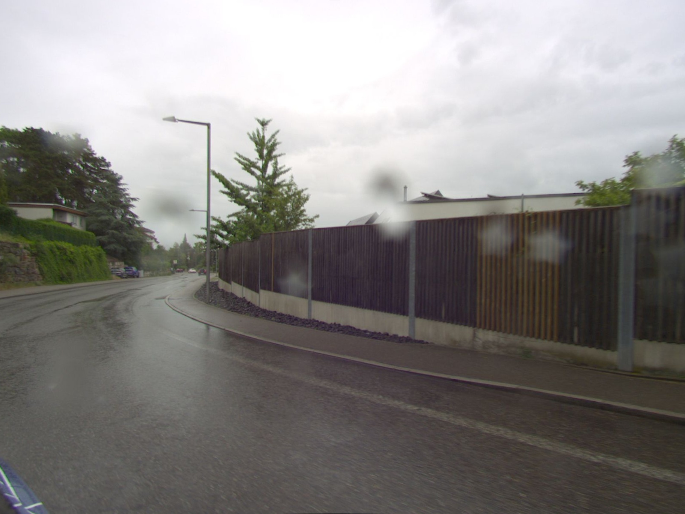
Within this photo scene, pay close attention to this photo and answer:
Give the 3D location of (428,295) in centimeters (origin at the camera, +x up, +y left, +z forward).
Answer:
(-75, -173, 862)

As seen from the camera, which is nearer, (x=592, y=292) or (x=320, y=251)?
(x=592, y=292)

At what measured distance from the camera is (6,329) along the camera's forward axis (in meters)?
11.8

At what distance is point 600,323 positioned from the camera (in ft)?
20.0

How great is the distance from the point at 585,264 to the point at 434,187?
12409 millimetres

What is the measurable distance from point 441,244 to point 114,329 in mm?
9233

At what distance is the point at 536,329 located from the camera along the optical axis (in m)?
6.86

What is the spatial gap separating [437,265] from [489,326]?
61.2 inches

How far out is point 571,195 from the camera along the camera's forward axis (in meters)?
16.1

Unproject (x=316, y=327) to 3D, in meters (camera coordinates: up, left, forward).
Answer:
(-1.80, 0.69, 11.29)

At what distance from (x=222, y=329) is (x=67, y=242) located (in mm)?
40333

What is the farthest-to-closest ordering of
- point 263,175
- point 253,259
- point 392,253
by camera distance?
1. point 263,175
2. point 253,259
3. point 392,253

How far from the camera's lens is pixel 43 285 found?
32777 millimetres

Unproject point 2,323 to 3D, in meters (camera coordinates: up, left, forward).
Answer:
(-1.99, 10.53, 13.12)

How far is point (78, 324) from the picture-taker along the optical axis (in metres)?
13.2

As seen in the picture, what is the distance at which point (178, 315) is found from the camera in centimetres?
1612

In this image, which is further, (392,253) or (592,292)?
(392,253)

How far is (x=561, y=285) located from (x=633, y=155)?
2.98 meters

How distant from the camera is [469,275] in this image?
793cm

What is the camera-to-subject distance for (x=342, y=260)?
35.9ft

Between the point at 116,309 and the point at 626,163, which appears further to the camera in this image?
the point at 116,309

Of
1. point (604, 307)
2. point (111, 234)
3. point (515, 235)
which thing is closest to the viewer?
point (604, 307)

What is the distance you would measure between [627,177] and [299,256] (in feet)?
26.8
